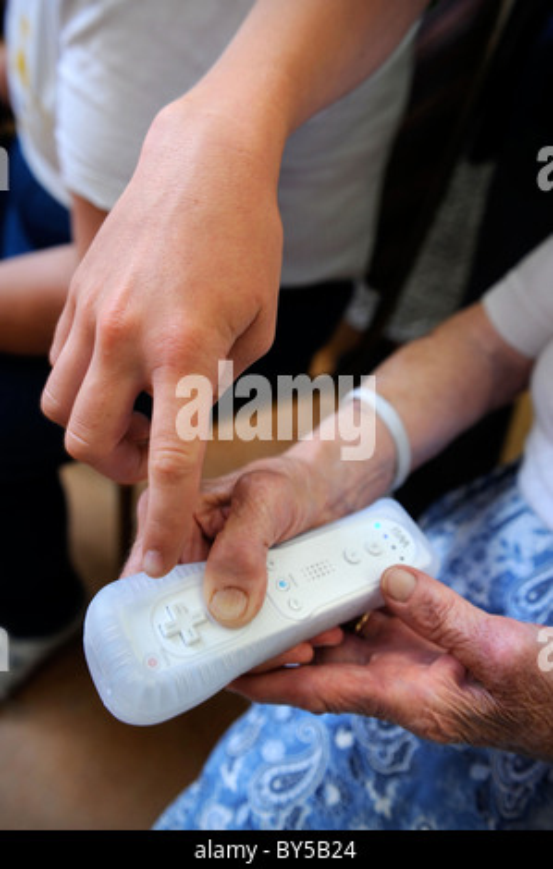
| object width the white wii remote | 4.7 centimetres |
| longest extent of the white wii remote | 14.7 centimetres |
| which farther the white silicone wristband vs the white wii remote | The white silicone wristband |
